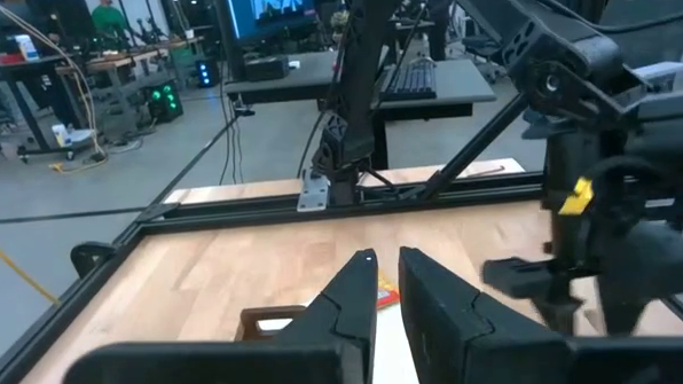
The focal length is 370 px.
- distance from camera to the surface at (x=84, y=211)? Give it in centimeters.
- 281.7 centimeters.
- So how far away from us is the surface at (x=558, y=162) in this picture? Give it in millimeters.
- 304 millimeters.
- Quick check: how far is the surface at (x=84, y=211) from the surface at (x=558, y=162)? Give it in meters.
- 3.293 meters.
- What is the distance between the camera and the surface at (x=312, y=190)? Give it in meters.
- 0.688 meters.
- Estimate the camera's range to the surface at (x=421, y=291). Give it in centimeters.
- 8.0 centimeters.
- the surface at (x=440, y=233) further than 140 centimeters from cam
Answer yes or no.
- No.
